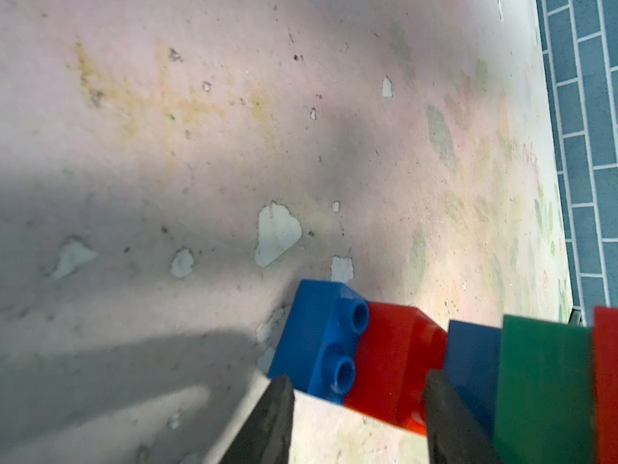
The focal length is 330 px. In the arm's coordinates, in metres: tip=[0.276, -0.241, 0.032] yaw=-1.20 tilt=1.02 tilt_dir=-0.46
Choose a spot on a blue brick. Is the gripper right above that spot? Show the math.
Blue brick: pixel (324, 343)
Spot straight below the gripper: (345, 372)
Offset right in the image ≈ -0.005 m
Offset up in the image ≈ 0.008 m
Image right, in the arm's axes = (cos(yaw), sin(yaw)) = (cos(-1.20), sin(-1.20)) = (0.362, -0.932)
Image up, in the arm's axes = (-sin(yaw), cos(yaw)) = (0.932, 0.362)
Move = offset right × image right + offset up × image up = -0.005 × (0.362, -0.932) + 0.008 × (0.932, 0.362) = (0.006, 0.008) m
Target = tip + move = (0.276, -0.241) + (0.006, 0.008) = (0.282, -0.233) m
Length of the move = √(0.006² + 0.008²) = 0.010 m
Lined up (within 0.02 m)? 0.010 < 0.02, so yes
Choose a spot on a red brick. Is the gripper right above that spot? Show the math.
Red brick: pixel (391, 364)
Spot straight below the gripper: (345, 372)
Offset right in the image ≈ 0.008 m
Offset up in the image ≈ 0.002 m
Image right, in the arm's axes = (cos(yaw), sin(yaw)) = (cos(-1.20), sin(-1.20)) = (0.362, -0.932)
Image up, in the arm's axes = (-sin(yaw), cos(yaw)) = (0.932, 0.362)
Move = offset right × image right + offset up × image up = 0.008 × (0.362, -0.932) + 0.002 × (0.932, 0.362) = (0.005, -0.007) m
Target = tip + move = (0.276, -0.241) + (0.005, -0.007) = (0.281, -0.248) m
Length of the move = √(0.005² + (-0.007)²) = 0.009 m
Lined up (within 0.02 m)? 0.009 < 0.02, so yes
